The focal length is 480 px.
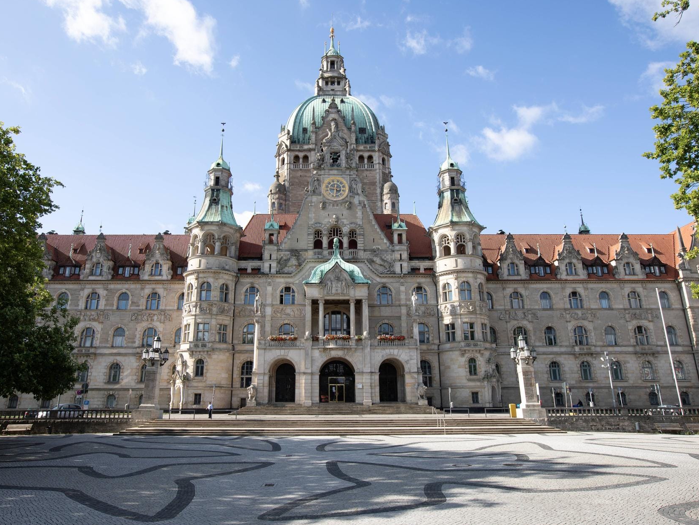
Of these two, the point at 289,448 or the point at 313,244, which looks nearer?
the point at 289,448

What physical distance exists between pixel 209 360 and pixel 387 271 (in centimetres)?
1842

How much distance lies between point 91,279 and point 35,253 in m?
25.4

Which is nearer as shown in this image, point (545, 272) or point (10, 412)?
point (10, 412)

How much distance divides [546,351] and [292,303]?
24570 millimetres

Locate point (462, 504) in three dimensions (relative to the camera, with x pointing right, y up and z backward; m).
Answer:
(2.63, -5.66, -11.39)

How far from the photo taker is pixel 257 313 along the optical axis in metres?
41.4

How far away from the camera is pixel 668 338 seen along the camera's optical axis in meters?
47.3

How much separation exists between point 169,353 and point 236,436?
811 inches

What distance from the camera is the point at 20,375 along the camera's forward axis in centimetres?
2130

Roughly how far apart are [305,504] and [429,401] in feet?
110

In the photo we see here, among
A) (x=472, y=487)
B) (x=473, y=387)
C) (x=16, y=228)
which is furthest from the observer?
(x=473, y=387)

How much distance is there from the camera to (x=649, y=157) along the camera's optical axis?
20849 millimetres

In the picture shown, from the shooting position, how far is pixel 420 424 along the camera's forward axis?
30.8 metres

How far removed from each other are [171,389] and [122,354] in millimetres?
6452

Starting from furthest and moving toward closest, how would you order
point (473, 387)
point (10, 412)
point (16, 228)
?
point (473, 387)
point (10, 412)
point (16, 228)

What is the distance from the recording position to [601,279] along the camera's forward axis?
4880 cm

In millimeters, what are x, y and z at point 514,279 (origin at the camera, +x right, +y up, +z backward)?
(16401, -1698, -48459)

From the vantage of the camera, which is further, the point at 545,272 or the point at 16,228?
the point at 545,272

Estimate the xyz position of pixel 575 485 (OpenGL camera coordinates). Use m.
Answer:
(6.23, -6.15, -13.54)

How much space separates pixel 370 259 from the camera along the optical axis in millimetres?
47055

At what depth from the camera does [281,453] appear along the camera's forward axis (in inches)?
804

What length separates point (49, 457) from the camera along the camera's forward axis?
1871 cm
